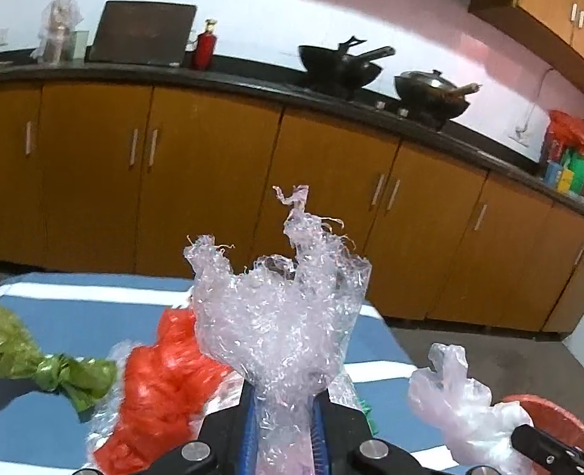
**Can you tell how far point x=2, y=129 is from the camera?**
Approximately 87 cm.

**Which is farther away in this picture, point x=461, y=386 or point x=271, y=55?**
Farther: point x=271, y=55

**Identify whichever of point x=118, y=52 and point x=455, y=37 lies farther from the camera.**
Point x=455, y=37 lies farther out.

